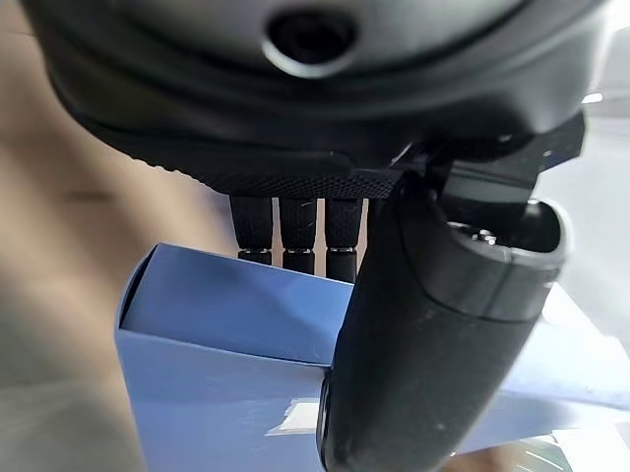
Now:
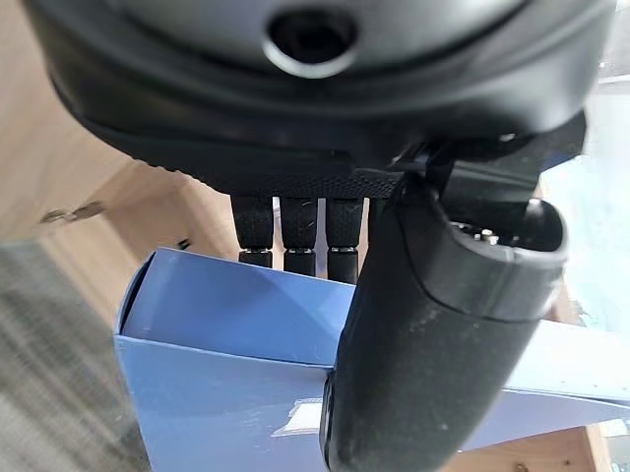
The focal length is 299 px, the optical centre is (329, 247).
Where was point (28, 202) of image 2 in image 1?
out of view
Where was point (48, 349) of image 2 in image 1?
out of view
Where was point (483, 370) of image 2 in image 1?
on the gripper
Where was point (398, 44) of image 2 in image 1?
on the gripper
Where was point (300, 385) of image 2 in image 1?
moved
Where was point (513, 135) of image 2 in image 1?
on the gripper
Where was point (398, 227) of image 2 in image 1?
on the gripper
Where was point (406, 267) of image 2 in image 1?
on the gripper
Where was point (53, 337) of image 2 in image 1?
out of view
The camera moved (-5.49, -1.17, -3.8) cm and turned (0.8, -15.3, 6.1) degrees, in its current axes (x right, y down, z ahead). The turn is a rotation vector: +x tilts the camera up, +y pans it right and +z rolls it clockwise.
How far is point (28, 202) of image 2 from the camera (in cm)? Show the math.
Same point in image 1: out of view, so can't triangulate
Depth by eye ≈ 36.6 cm
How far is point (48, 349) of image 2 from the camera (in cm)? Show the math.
Same point in image 1: out of view, so can't triangulate
Depth by eye ≈ 49.4 cm
